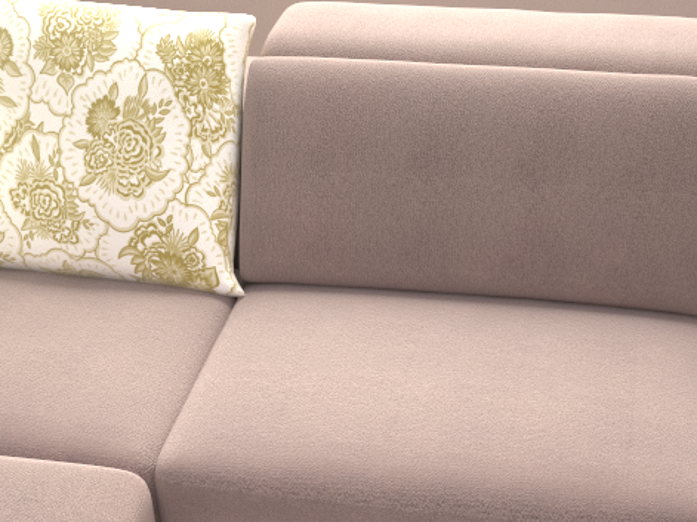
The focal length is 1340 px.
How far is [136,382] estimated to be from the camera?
2.05 m

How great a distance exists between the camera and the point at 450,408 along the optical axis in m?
1.96

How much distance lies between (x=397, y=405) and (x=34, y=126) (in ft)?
2.59

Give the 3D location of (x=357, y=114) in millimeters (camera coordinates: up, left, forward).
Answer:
(220, -14, 2284)

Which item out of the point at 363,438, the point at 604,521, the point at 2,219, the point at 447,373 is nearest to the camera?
the point at 604,521

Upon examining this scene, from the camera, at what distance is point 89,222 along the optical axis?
229cm

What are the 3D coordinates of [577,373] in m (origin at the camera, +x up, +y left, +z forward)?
(-0.16, -0.34, 2.04)

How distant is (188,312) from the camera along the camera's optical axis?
2.25 metres

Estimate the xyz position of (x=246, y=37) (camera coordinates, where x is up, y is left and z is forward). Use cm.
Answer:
(34, 16, 236)

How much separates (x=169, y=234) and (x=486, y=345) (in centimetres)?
56

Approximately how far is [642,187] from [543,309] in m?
0.23

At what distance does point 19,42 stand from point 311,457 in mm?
905

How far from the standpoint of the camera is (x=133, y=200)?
7.51ft

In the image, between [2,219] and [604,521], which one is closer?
[604,521]

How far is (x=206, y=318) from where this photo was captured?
224 centimetres

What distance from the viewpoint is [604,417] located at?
1935 millimetres

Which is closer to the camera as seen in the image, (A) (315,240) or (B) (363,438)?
(B) (363,438)

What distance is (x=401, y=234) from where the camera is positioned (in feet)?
7.41

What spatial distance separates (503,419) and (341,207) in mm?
511

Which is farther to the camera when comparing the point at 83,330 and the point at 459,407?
the point at 83,330

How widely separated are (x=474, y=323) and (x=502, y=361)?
13cm

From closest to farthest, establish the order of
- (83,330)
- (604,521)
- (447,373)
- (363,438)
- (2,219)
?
(604,521) → (363,438) → (447,373) → (83,330) → (2,219)

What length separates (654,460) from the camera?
72.9 inches
